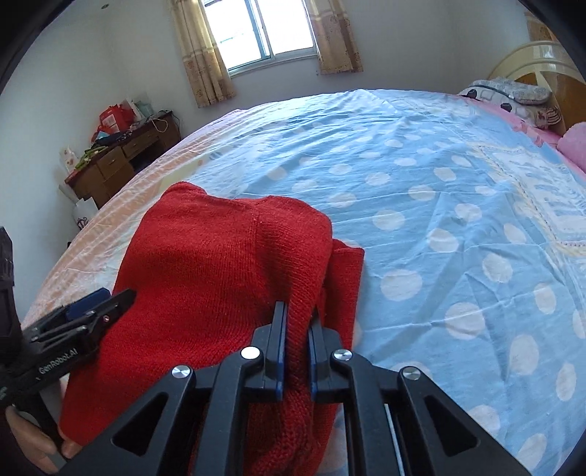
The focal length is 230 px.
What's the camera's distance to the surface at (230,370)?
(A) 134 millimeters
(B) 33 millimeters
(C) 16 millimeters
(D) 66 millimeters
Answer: D
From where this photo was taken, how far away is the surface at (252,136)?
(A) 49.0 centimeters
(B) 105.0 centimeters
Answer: A
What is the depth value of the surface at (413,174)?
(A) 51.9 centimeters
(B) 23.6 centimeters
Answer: B
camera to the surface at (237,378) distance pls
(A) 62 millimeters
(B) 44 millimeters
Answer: A
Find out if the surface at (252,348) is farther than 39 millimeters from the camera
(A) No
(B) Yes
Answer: B
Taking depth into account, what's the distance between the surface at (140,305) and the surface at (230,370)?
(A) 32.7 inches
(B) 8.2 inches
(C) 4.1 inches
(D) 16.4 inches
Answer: C
